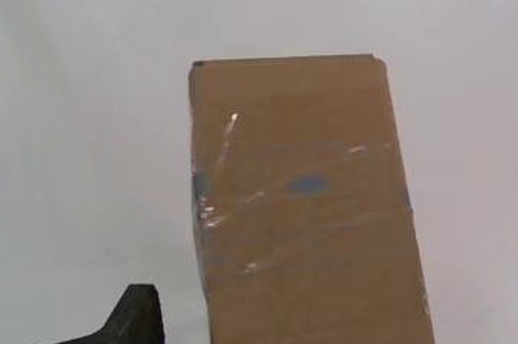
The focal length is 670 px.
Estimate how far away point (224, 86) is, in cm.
15.9
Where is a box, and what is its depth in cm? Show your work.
Location: (317, 309)
Endpoints: (209, 326), (427, 305)
Apparent size = √((427 − 209)² + (326 − 305)²) = 219 px
Real size ≈ 4.8 cm
Distance = focal length × real size ÷ apparent size = 670 × 4.8 ÷ 219 = 14.7 cm
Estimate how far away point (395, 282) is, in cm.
14.8
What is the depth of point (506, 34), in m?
0.42
